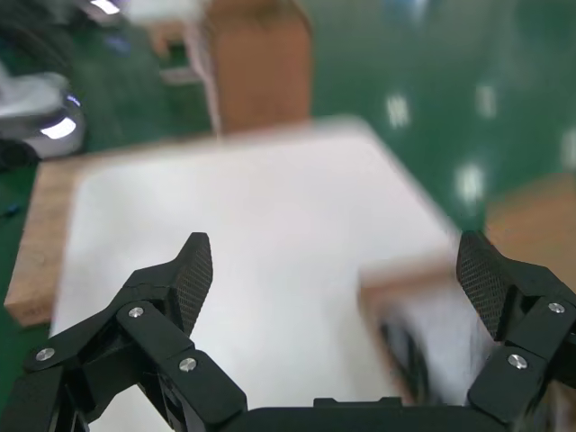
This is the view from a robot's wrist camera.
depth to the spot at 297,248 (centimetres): 60.4
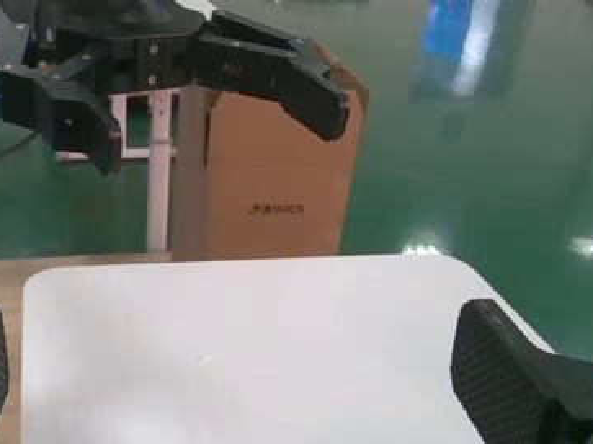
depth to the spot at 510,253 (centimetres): 222.6
